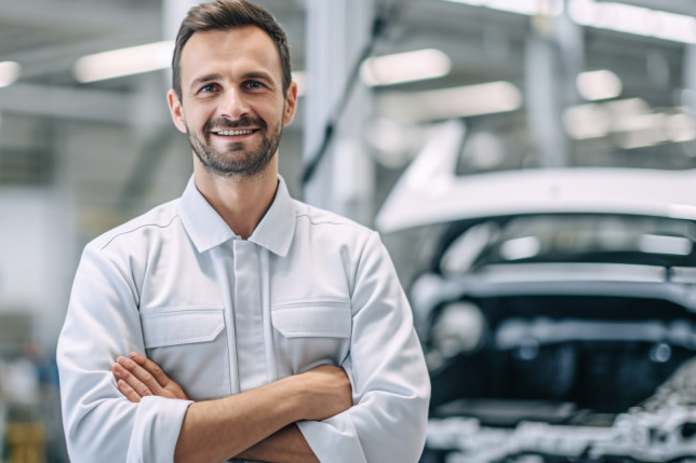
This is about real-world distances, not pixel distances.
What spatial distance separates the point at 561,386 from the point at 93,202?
39.5 ft

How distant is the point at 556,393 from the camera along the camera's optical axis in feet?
16.2

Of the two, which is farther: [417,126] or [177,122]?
[417,126]

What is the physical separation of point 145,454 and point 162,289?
31 cm

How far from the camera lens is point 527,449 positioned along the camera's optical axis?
4.00 m

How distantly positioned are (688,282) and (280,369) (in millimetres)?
2971

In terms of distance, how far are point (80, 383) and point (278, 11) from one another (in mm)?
7398

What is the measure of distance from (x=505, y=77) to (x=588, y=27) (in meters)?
3.16

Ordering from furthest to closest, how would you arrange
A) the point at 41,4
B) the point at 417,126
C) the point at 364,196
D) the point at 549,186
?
the point at 417,126, the point at 41,4, the point at 364,196, the point at 549,186

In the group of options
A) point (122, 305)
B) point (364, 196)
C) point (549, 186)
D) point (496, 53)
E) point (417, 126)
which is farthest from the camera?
point (417, 126)

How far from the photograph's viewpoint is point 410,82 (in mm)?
14225

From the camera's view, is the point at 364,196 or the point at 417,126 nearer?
the point at 364,196

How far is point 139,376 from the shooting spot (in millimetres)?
1721

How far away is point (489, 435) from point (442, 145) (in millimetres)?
1544

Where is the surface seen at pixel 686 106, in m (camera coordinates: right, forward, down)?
(3.90, 11.96, -1.44)

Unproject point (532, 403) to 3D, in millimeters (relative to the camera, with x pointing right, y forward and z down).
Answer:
(839, 4690, 784)

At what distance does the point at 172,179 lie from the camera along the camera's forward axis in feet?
33.8

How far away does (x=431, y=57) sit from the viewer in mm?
13117

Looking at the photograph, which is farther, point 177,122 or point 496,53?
point 496,53

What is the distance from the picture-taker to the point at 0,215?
53.1 ft

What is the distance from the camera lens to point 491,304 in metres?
5.09

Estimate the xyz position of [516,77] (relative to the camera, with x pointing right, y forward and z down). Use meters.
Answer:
(2.18, 13.42, -2.01)

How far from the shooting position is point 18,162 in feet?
55.2
